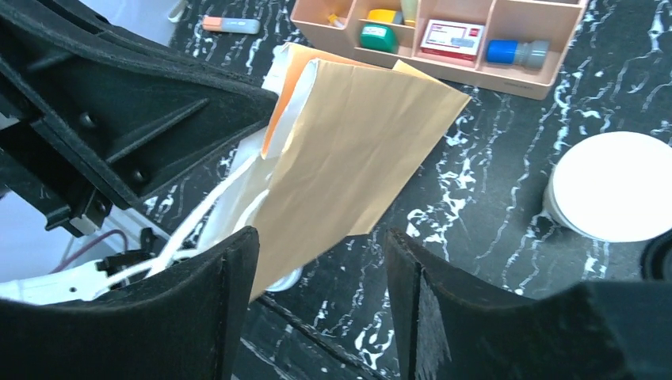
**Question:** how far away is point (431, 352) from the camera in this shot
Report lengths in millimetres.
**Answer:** Around 83 mm

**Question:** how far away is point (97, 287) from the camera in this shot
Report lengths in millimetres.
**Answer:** Around 426 mm

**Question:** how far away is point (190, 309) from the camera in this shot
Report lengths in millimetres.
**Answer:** Around 82 mm

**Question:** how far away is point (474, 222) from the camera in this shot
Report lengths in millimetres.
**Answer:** Around 425 mm

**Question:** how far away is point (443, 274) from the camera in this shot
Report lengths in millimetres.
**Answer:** Around 92 mm

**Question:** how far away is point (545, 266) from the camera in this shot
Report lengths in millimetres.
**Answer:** Around 391 mm

